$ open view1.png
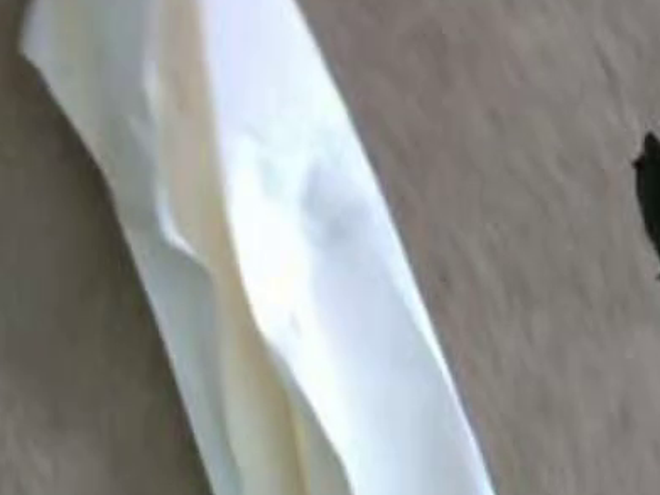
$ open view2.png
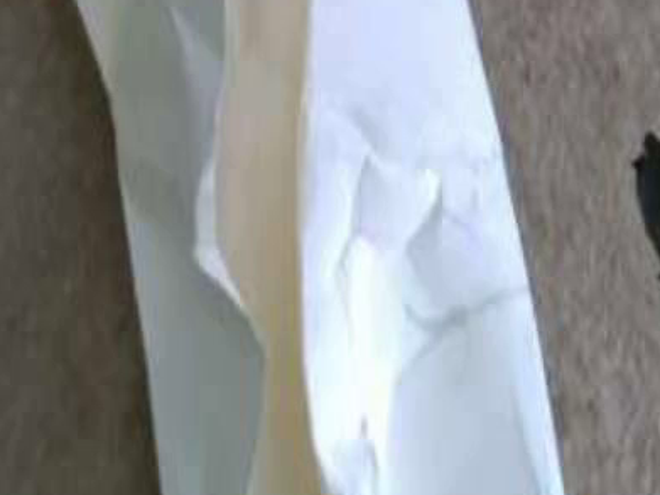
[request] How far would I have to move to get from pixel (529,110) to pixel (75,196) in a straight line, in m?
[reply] 0.122
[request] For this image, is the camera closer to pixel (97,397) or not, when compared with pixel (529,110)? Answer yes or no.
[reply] yes
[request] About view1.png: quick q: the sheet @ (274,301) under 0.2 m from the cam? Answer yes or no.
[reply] no
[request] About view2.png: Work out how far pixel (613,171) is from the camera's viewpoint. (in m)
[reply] 0.235
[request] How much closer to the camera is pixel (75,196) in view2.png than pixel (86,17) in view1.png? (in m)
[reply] 0.095
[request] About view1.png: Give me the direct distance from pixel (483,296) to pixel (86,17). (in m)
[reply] 0.172
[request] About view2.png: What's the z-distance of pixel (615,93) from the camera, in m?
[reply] 0.239
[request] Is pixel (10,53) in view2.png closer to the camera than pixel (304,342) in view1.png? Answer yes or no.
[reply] yes
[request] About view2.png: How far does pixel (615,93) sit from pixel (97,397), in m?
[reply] 0.159
